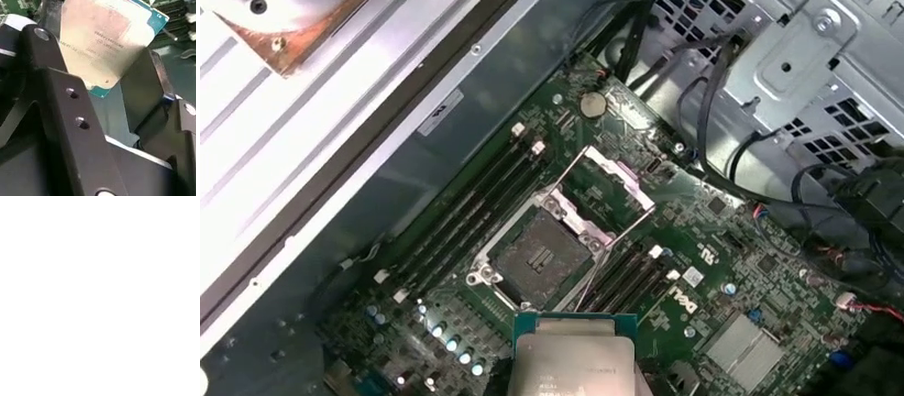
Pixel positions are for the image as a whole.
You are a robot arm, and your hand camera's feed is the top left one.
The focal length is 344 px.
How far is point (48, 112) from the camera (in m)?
0.080
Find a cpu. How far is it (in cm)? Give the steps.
Position in the image: (104, 35)
Edge pixels: (60, 10), (135, 57)
Apparent size = √((135 - 60)² + (57 - 10)²) = 89 px
True size ≈ 4.0 cm
Distance from the camera = focal length × true size / apparent size = 344 × 4.0 / 89 = 15.5 cm
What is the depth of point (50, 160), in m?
0.073
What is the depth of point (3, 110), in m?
0.107
